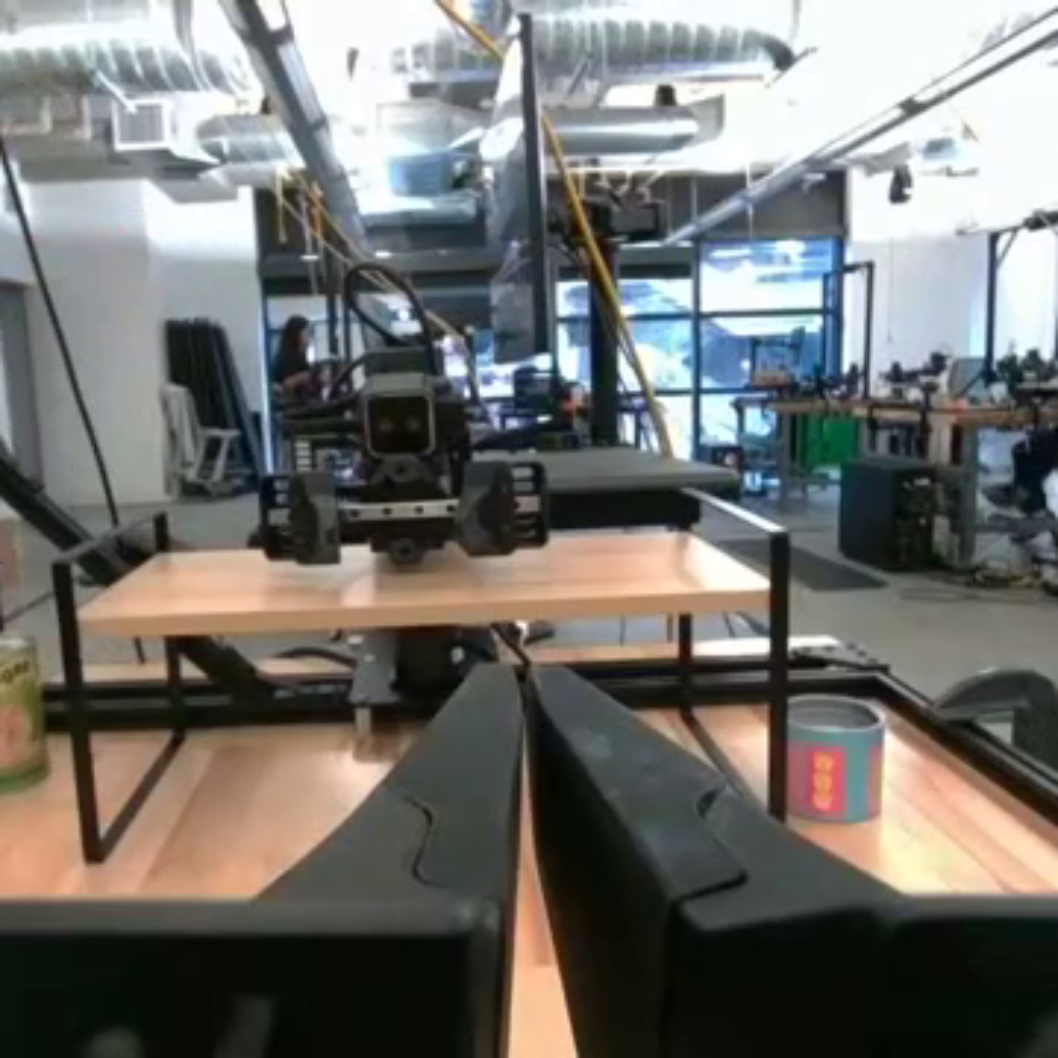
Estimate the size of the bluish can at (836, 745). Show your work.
Physical span ≈ 7.6 cm
Edges: (836, 697), (836, 821)
Span in the image = 821 − 697 = 124 px
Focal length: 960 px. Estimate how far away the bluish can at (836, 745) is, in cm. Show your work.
Distance = focal length × physical span ÷ span in the image = 960 × 7.6 ÷ 124 = 58.8 cm
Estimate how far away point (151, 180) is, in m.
5.403
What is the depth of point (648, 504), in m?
1.138
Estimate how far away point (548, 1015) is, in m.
0.408
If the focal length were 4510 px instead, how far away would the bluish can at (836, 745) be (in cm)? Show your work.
Distance = focal length × physical span ÷ span in the image = 4510 × 7.6 ÷ 124 = 276.4 cm
